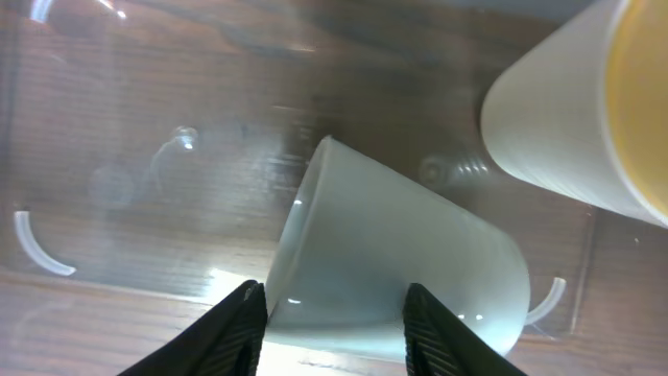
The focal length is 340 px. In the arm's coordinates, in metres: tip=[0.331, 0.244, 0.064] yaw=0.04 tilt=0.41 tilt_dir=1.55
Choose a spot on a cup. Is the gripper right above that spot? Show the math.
Cup: pixel (377, 236)
Where the gripper would land: (329, 299)
Gap right in the image: about 0.015 m
Gap up in the image: about 0.018 m
Image right, in the arm's axes = (cos(yaw), sin(yaw)) = (cos(0.04), sin(0.04)) = (0.999, 0.040)
Image up, in the arm's axes = (-sin(yaw), cos(yaw)) = (-0.040, 0.999)
Move = gap right * image right + gap up * image up = 0.015 * (0.999, 0.040) + 0.018 * (-0.040, 0.999) = (0.014, 0.019) m
Goal = tip + move = (0.331, 0.244) + (0.014, 0.019) = (0.345, 0.263) m
Length of the move = sqrt(0.014^2 + 0.019^2) = 0.024 m
Lined up (within 0.02 m)? 0.024 >= 0.02, so no
